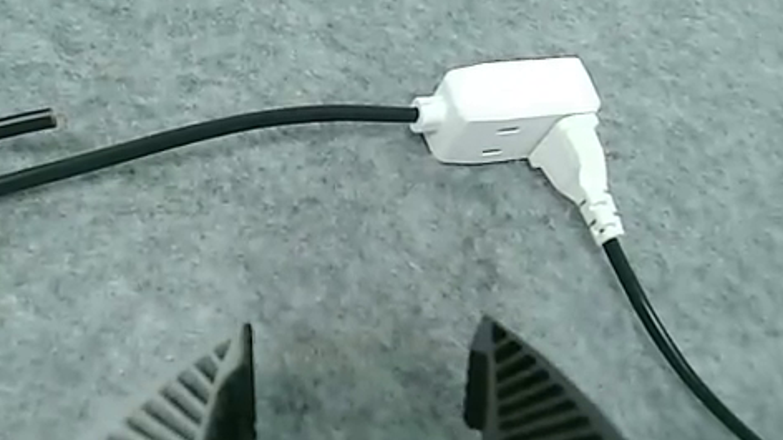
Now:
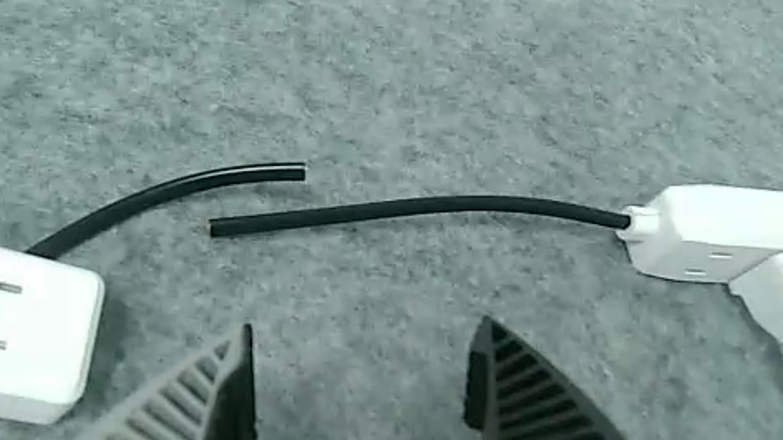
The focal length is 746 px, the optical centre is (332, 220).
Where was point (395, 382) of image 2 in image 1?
[191, 318]
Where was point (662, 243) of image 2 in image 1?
[452, 128]
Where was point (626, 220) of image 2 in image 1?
[415, 112]
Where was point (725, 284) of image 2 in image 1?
[525, 159]
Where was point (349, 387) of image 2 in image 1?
[141, 333]
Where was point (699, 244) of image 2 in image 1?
[489, 126]
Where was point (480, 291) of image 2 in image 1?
[276, 209]
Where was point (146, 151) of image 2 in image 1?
out of view
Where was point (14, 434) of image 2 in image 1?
out of view
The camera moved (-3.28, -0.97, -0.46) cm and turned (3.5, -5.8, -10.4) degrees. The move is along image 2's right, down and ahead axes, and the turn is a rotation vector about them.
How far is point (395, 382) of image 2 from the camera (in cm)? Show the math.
Match in image 1: (191, 318)
Lens distortion: small
Without the rotation = (191, 318) rotated by (-3.5, 5.8, 10.4) degrees = (247, 343)
Shift in x = 247 − 395 = -148 px
Pixels from centre = 247 − 332 = -85 px
Depth = (focal length × move right − pixels from centre × move ahead) / shift = (746 × (-3.28) − (-85) × (-0.46)) / (-148) = (-2446.88 − 39.1) / (-148) = -2485.98 / (-148) = 16.8 cm
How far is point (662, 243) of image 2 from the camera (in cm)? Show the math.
Match in image 1: (452, 128)
Lens distortion: small
Without the rotation = (452, 128) rotated by (-3.5, 5.8, 10.4) degrees = (541, 203)
Shift in x = 541 − 662 = -121 px
Pixels from centre = 541 − 332 = 209 px
Depth = (focal length × move right − pixels from centre × move ahead) / shift = (746 × (-3.28) − 209 × (-0.46)) / (-121) = (-2446.88 − (-96.14)) / (-121) = -2350.74 / (-121) = 19.4 cm
